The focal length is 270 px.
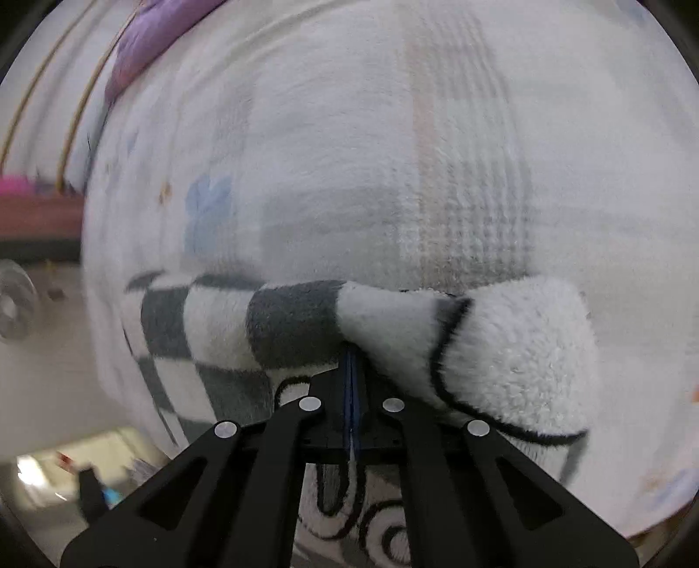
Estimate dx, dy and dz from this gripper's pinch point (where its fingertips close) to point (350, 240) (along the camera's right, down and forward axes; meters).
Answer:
(-0.001, -0.062, 0.029)

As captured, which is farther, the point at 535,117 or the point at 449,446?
the point at 535,117

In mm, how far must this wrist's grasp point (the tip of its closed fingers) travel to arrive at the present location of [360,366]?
28

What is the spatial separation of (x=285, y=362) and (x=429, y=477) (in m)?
0.100

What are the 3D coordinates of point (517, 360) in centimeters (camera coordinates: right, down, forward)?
(6.0, 2.7, 8.0)

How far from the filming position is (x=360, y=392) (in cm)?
8.7

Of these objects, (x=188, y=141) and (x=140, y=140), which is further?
(x=140, y=140)

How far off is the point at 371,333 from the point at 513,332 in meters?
0.056

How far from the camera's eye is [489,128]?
4.67 inches

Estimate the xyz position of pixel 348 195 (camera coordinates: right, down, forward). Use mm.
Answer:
(-1, -53, 154)

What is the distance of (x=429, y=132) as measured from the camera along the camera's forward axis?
0.438ft

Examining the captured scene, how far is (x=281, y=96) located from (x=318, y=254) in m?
0.137

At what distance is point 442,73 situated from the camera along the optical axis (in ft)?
0.411

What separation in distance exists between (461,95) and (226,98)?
9.61 inches

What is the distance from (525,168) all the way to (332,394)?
0.479ft

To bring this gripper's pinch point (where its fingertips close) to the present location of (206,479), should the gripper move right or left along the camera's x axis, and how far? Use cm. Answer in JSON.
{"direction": "left", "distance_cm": 3.6}

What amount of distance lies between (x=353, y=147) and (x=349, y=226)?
50 mm

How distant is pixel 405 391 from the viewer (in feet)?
0.332

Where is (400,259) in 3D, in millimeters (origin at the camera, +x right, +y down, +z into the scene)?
(29, -14, 149)

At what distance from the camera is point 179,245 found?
0.255 meters

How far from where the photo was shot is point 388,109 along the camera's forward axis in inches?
5.57

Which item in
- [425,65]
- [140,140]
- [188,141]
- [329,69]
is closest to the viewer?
[425,65]

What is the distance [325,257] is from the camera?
0.546ft

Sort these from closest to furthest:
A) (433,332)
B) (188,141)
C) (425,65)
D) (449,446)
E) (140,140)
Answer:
(449,446), (433,332), (425,65), (188,141), (140,140)

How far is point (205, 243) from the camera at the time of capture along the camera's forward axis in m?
0.234

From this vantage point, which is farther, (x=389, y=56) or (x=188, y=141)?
(x=188, y=141)

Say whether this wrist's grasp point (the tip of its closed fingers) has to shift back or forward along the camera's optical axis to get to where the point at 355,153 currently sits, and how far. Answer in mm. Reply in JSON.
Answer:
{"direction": "forward", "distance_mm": 21}
